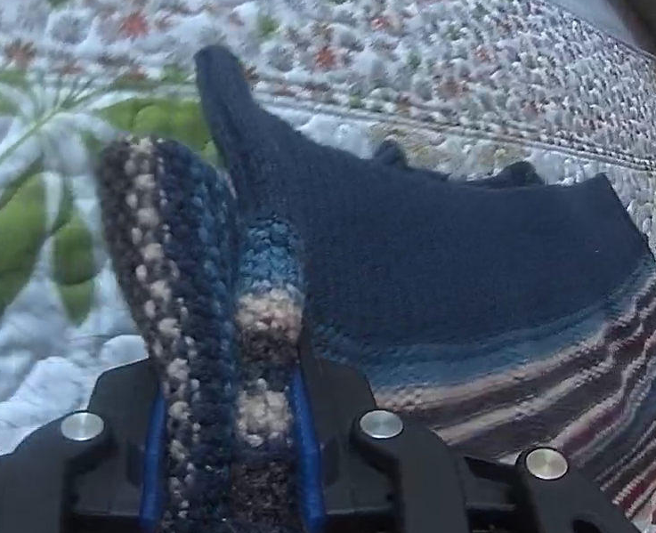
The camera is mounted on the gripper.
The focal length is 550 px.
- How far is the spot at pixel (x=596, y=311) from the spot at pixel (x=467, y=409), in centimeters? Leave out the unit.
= 15.9
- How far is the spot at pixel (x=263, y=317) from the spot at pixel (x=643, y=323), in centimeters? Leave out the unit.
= 39.5
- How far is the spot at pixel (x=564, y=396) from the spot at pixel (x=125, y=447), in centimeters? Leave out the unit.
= 27.2
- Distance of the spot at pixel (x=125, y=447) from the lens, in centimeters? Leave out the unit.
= 7.8
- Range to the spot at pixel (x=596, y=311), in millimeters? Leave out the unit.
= 336
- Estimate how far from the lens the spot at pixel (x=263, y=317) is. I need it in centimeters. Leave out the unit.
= 10.6
